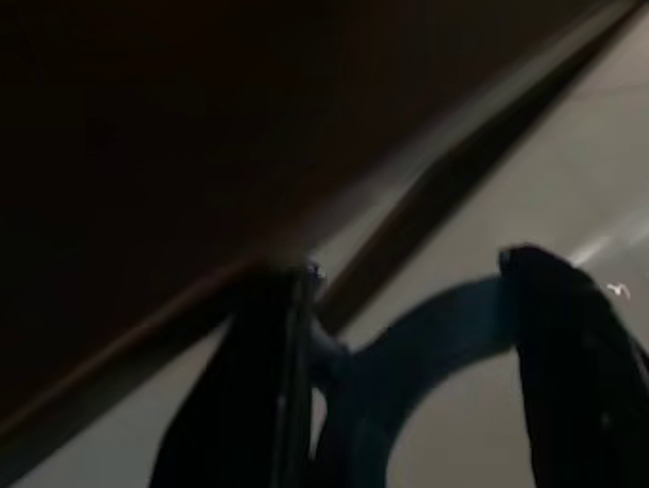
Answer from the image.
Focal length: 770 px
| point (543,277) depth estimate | 10.1 centimeters |
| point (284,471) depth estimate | 7.5 centimeters |
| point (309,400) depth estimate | 8.5 centimeters |
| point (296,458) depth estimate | 7.7 centimeters |
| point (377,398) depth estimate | 10.1 centimeters |
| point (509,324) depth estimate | 10.6 centimeters |
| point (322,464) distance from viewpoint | 9.4 centimeters |
